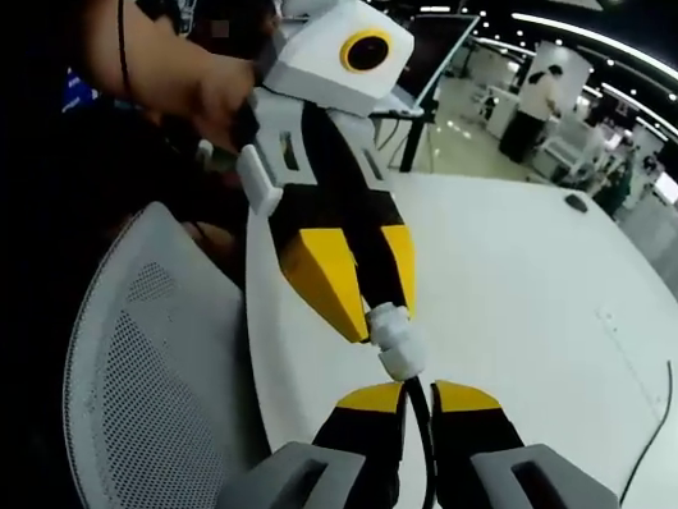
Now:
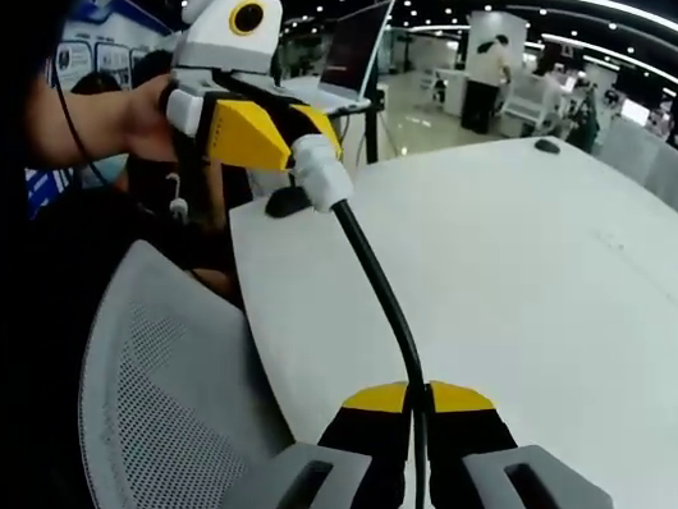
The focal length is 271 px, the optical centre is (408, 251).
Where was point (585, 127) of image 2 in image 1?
[616, 188]
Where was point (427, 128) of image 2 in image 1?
[466, 140]
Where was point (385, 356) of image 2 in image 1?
[371, 380]
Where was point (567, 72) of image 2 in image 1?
[615, 128]
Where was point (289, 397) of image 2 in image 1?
[270, 394]
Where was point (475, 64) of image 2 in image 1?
[528, 94]
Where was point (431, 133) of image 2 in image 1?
[468, 146]
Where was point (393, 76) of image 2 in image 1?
[447, 78]
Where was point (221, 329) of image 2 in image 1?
[218, 308]
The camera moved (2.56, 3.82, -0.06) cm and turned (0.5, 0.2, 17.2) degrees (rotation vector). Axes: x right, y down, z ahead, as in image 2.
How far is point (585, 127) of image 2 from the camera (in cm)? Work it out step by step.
Same point in image 1: (616, 188)
Lens distortion: too large to triangulate
Depth ≈ 187.4 cm
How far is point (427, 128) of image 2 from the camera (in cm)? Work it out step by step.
Same point in image 1: (466, 140)
Lens distortion: too large to triangulate
Depth ≈ 340.6 cm
